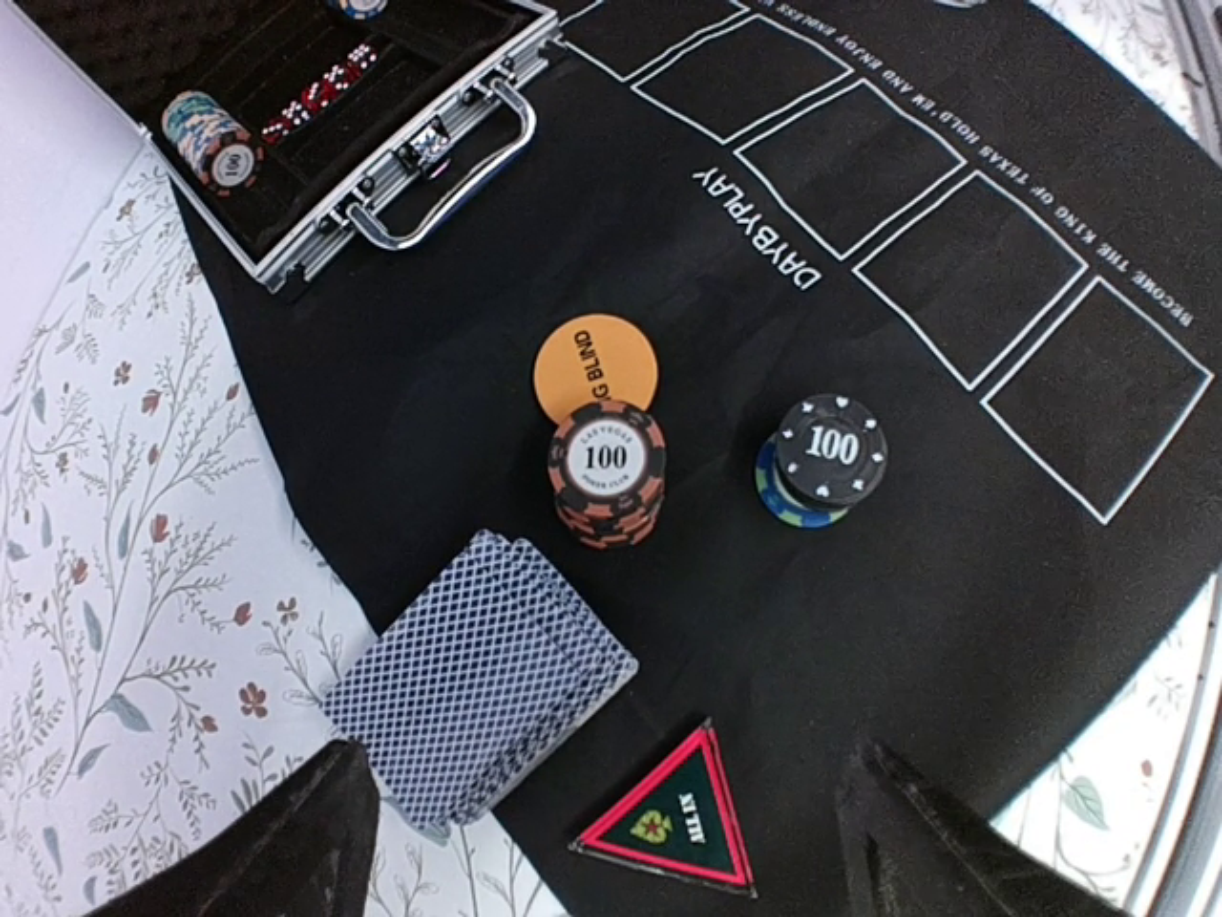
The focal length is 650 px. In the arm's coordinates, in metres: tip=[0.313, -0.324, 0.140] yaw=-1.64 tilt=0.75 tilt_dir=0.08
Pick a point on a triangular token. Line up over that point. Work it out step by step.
Triangular token: pixel (676, 830)
Spot straight below the gripper: (660, 703)
Error right in the picture ≈ 0.006 m
Error up in the picture ≈ -0.047 m
Picture right, in the arm's axes = (cos(yaw), sin(yaw)) = (cos(-1.64), sin(-1.64)) = (-0.069, -0.998)
Picture up, in the arm's axes = (-sin(yaw), cos(yaw)) = (0.998, -0.069)
Move = error right · picture right + error up · picture up = 0.006 · (-0.069, -0.998) + (-0.047) · (0.998, -0.069) = (-0.047, -0.003) m
Goal = tip + move = (0.313, -0.324) + (-0.047, -0.003) = (0.266, -0.327) m
Distance to move = √((-0.047)² + (-0.003)²) = 0.047 m
Lined up to begin with (within 0.02 m)? 0.047 ≥ 0.02, so no
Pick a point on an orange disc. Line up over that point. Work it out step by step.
Orange disc: pixel (596, 358)
Spot straight below the gripper: (660, 703)
Error right in the picture ≈ -0.022 m
Error up in the picture ≈ 0.130 m
Picture right, in the arm's axes = (cos(yaw), sin(yaw)) = (cos(-1.64), sin(-1.64)) = (-0.069, -0.998)
Picture up, in the arm's axes = (-sin(yaw), cos(yaw)) = (0.998, -0.069)
Move = error right · picture right + error up · picture up = -0.022 · (-0.069, -0.998) + 0.130 · (0.998, -0.069) = (0.131, 0.013) m
Goal = tip + move = (0.313, -0.324) + (0.131, 0.013) = (0.444, -0.311) m
Distance to move = √(0.131² + 0.013²) = 0.132 m
Lined up to begin with (within 0.02 m)? 0.132 ≥ 0.02, so no
